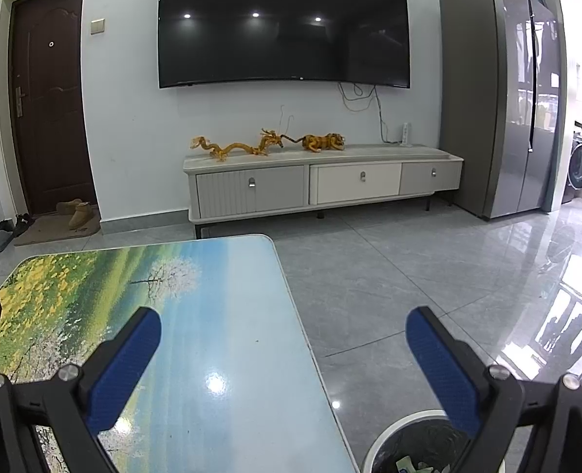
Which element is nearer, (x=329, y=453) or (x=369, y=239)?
(x=329, y=453)

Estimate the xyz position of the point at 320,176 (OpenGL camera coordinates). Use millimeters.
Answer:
(156, 317, -1564)

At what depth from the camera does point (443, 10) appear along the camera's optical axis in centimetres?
151.0

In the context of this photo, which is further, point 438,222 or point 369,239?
point 438,222

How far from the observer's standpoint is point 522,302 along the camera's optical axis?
1000 mm

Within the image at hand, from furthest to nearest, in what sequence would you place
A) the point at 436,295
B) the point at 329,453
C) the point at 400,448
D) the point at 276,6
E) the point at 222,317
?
the point at 276,6 → the point at 436,295 → the point at 400,448 → the point at 222,317 → the point at 329,453

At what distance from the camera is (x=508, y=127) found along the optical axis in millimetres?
1424

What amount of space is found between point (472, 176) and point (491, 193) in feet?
0.638

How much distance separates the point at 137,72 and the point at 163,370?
1567 mm

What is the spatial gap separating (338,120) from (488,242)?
3.858 ft

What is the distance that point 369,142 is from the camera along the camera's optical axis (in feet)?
6.114

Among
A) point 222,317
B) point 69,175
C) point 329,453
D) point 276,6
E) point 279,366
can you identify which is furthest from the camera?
point 69,175

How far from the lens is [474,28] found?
1.348 m

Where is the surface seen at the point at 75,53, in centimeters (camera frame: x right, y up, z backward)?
(-160.3, 133.8, -147.7)

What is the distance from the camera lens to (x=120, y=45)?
45.95 inches

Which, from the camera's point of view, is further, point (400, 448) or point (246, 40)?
point (246, 40)

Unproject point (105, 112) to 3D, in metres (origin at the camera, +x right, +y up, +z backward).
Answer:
(-1.019, 0.671, -1.310)

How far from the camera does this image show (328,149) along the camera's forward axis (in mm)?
1657

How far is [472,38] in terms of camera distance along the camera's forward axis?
1.399m

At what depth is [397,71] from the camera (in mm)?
1623

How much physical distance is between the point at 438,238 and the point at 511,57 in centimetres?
127.5

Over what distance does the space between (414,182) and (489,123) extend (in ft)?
2.212

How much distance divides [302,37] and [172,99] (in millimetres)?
796
